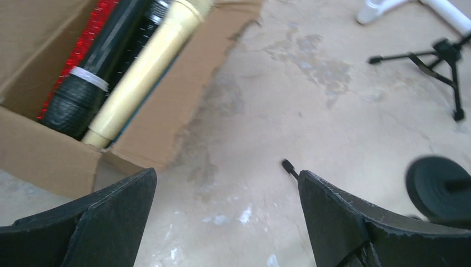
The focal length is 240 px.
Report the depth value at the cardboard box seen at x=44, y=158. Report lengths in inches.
It's about 9.0 in away.
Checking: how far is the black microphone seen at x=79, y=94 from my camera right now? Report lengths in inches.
Maybe 9.8 in.
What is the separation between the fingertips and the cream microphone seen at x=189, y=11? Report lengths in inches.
Roughly 8.9 in.
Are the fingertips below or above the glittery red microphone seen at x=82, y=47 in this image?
In the image, the fingertips are below the glittery red microphone seen at x=82, y=47.
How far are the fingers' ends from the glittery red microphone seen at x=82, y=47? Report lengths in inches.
About 10.0 in.
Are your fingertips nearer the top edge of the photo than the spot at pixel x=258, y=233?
Yes.
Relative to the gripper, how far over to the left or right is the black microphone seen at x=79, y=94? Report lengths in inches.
6.3 in left or so.
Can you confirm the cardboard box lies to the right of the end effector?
no
